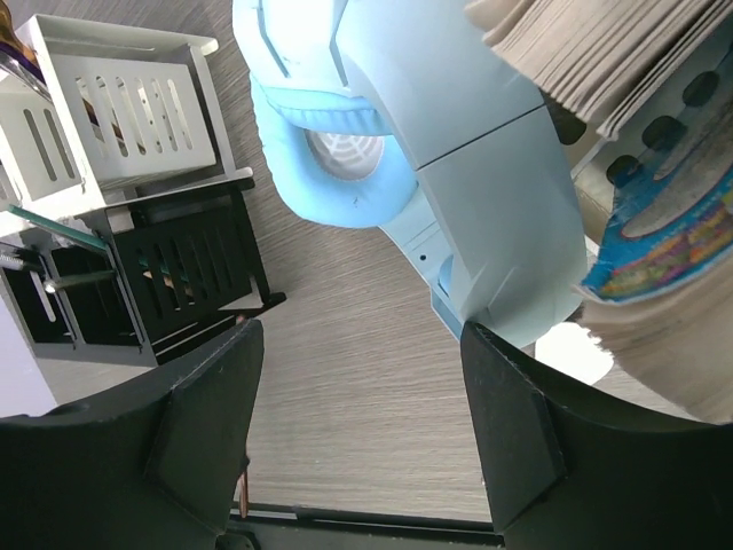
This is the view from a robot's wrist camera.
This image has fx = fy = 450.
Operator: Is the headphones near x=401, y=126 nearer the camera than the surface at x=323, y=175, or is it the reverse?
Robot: the headphones near x=401, y=126
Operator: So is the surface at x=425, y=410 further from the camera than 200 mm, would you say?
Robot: yes
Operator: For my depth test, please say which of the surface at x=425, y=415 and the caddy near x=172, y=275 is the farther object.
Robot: the surface at x=425, y=415
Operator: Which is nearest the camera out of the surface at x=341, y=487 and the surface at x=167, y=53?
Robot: the surface at x=167, y=53
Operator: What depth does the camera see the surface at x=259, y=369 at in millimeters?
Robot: 145 mm
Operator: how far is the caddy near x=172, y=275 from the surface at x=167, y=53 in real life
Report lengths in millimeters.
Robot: 186 mm
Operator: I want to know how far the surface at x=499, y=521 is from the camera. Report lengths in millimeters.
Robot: 106 mm
